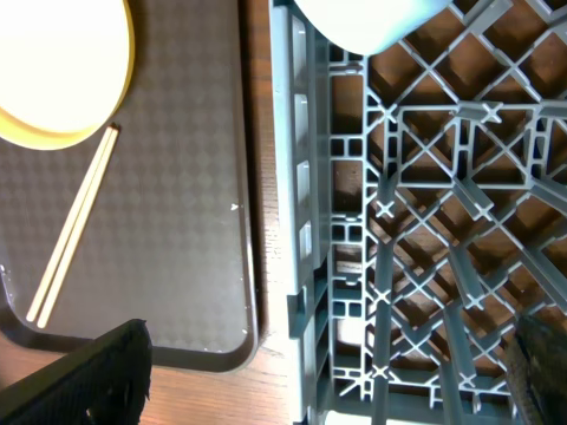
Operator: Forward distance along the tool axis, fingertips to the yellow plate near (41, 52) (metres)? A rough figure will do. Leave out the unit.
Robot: 0.27
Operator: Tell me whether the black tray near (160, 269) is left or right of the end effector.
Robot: left
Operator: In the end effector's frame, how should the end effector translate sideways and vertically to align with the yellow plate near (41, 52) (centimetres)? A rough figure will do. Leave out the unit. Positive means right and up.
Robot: [-24, 6]
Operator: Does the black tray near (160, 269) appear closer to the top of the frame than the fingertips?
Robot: yes
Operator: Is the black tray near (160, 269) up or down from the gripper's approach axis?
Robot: down
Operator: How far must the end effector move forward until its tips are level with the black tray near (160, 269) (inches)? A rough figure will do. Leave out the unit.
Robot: 9
